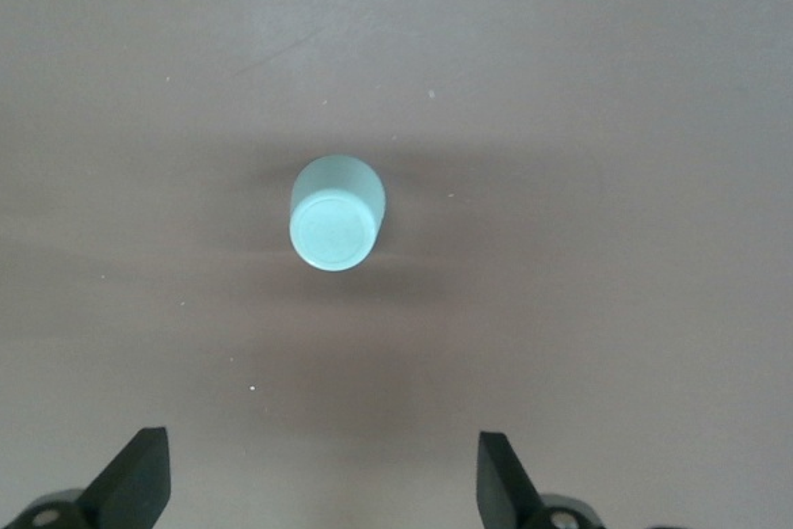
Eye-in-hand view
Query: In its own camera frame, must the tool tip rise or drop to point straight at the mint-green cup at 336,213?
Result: up
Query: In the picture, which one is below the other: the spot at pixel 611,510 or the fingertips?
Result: the spot at pixel 611,510
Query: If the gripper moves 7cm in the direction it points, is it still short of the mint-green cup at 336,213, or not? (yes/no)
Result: yes
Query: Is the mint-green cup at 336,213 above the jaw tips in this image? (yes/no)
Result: yes
